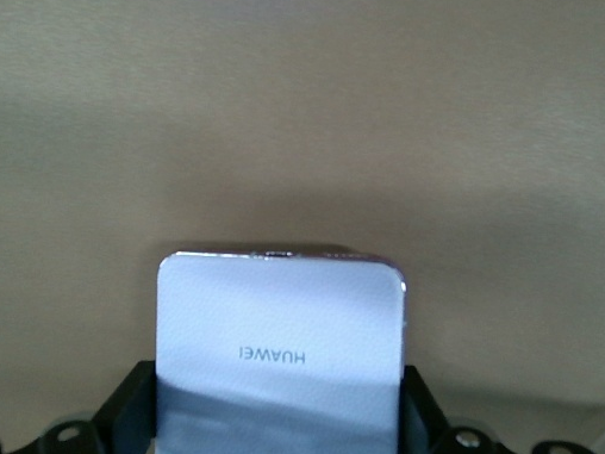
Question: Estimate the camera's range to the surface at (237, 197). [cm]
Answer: approximately 15.2 cm

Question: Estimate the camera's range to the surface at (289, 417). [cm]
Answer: approximately 13.7 cm

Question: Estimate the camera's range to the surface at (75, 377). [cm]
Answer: approximately 16.2 cm

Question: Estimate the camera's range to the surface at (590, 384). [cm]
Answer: approximately 16.1 cm

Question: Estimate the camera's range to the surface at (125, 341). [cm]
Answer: approximately 16.0 cm

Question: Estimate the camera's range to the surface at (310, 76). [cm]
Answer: approximately 14.6 cm

